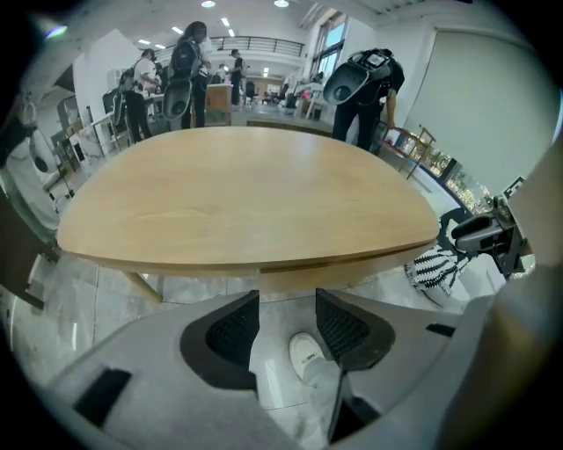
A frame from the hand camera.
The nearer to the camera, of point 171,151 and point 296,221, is point 296,221.
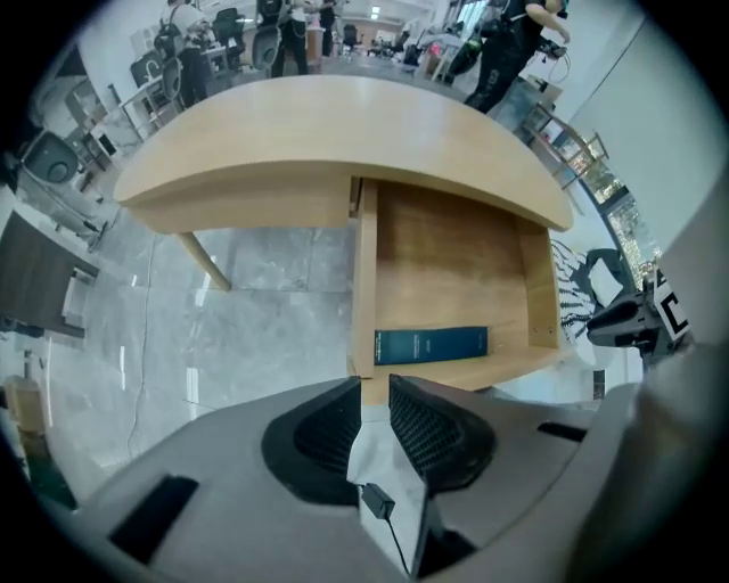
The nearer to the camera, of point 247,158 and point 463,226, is point 247,158.
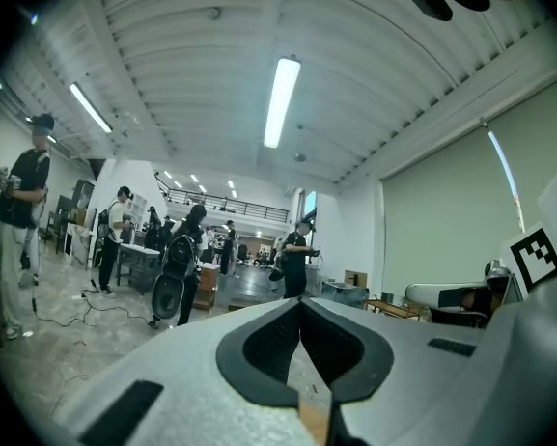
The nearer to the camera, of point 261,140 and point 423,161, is point 423,161.
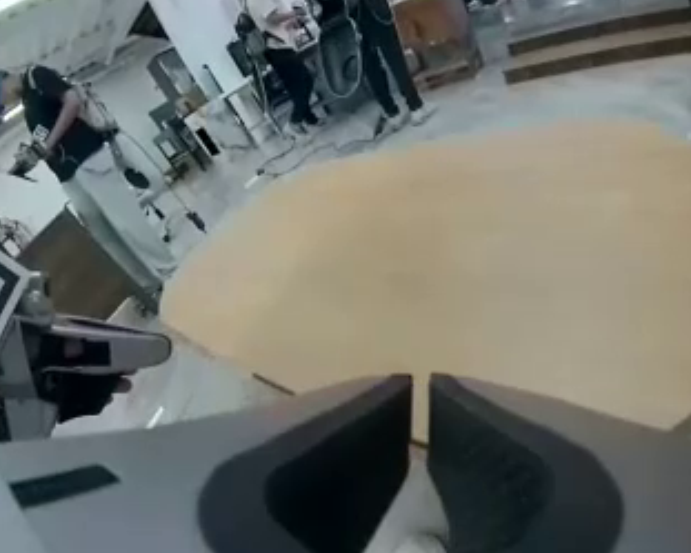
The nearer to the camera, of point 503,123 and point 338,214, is point 338,214.
